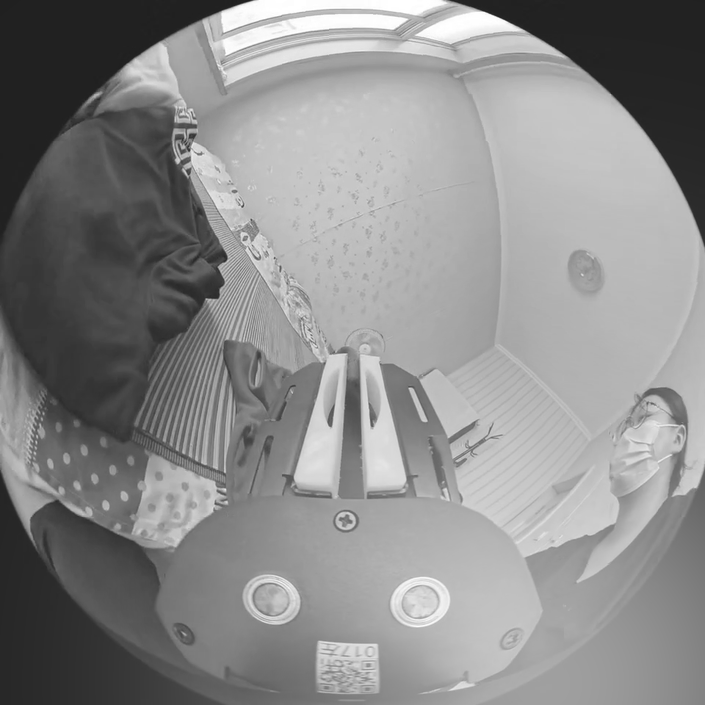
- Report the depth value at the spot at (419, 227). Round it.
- The estimated depth of the spot at (419, 227) from the camera is 5 feet.
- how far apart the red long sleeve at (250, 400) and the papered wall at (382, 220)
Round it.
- The straight-line distance between the red long sleeve at (250, 400) and the papered wall at (382, 220) is 6 feet.
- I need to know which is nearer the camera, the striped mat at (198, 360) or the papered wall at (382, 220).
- Between the striped mat at (198, 360) and the papered wall at (382, 220), the one closer to the camera is the striped mat.
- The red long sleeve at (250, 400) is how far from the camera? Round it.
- The photo places the red long sleeve at (250, 400) at a depth of 1 foot.
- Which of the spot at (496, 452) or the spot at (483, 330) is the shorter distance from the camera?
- In the depth comparison of the spot at (496, 452) and the spot at (483, 330), the closer one is the spot at (496, 452).
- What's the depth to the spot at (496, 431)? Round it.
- Seen from the camera, the spot at (496, 431) lies at a depth of 7 feet.
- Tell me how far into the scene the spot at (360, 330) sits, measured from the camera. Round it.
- The spot at (360, 330) lies at roughly 6 feet from the camera.
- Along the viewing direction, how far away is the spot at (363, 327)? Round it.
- From where the picture was taken, the spot at (363, 327) is about 7 feet away.
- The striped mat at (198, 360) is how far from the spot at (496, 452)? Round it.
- The segment joining the spot at (496, 452) and the striped mat at (198, 360) has a length of 9 feet.
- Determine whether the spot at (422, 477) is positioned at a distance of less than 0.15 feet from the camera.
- no
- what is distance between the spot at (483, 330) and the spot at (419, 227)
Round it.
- A straight line from the spot at (483, 330) to the spot at (419, 227) would be 6 feet long.
